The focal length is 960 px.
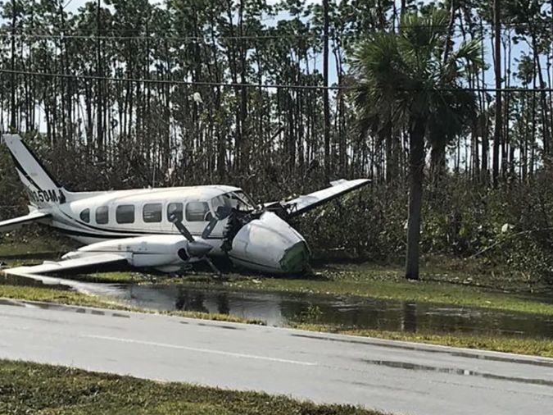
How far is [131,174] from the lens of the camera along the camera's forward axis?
4132 centimetres

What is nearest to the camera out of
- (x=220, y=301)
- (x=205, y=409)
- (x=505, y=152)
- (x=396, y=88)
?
(x=205, y=409)

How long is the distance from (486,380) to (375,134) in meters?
16.7

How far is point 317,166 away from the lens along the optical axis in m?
40.2

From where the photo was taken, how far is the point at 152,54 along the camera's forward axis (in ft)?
237

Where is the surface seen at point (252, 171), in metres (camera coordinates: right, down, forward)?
(-0.98, -1.50, 39.53)

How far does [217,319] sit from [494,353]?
560 centimetres

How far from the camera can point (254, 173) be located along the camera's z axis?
3888cm

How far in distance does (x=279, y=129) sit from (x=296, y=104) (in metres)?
28.2

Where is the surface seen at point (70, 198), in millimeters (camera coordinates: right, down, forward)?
(-7497, -315, 34575)

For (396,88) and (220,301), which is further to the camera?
(396,88)

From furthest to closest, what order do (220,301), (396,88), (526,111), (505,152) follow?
1. (526,111)
2. (505,152)
3. (396,88)
4. (220,301)

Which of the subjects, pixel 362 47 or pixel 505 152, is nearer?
pixel 362 47

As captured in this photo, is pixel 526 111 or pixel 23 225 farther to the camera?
pixel 526 111

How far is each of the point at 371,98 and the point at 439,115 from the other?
1.91 meters

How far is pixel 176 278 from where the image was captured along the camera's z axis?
2725cm

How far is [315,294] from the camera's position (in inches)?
941

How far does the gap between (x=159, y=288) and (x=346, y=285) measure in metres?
5.05

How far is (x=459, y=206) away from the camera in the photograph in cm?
3337

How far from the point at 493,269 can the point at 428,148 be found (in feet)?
17.2

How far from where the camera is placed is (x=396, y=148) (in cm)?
3976

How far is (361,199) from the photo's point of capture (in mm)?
35163

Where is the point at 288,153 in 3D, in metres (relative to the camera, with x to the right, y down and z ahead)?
(0.54, -2.36, 42.40)
